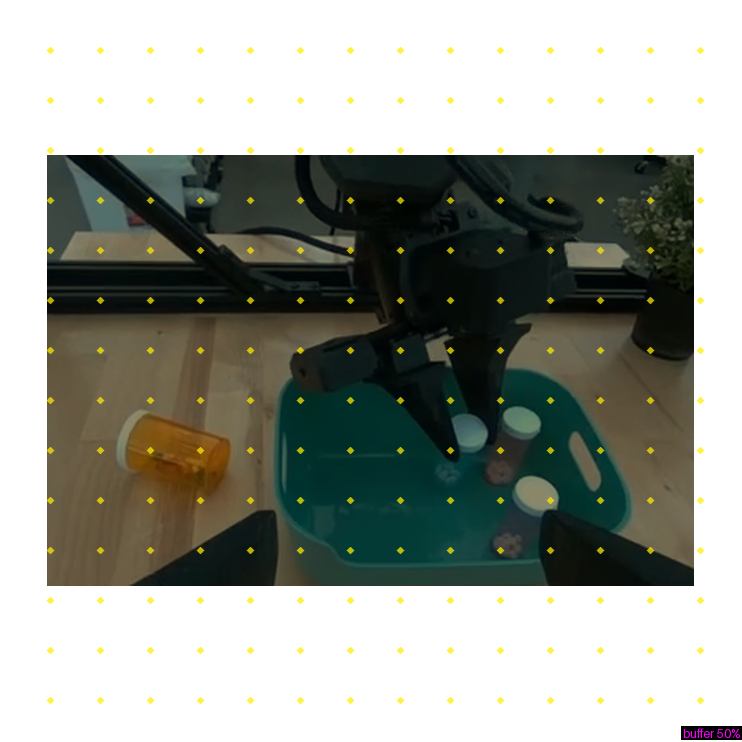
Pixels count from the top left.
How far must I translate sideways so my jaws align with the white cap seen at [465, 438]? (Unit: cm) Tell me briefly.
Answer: 5.7 centimetres right, roughly.
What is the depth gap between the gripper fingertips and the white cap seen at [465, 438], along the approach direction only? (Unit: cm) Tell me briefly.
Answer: 21.0 centimetres.
